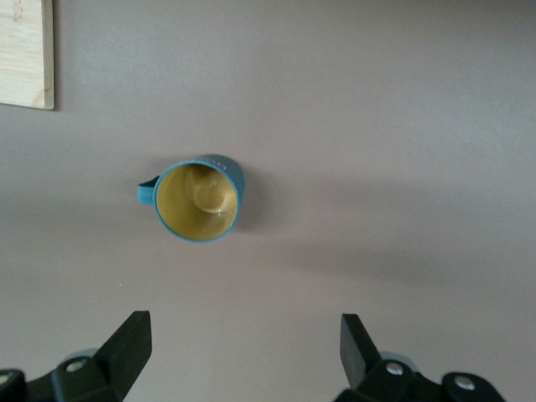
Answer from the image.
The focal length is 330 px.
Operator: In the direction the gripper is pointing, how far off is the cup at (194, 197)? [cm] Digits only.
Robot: 24.9
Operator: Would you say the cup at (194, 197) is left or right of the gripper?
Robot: left
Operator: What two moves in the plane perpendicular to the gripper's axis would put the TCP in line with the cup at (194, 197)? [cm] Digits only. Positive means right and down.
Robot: [-8.1, -3.8]
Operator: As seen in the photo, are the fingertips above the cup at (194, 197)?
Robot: no
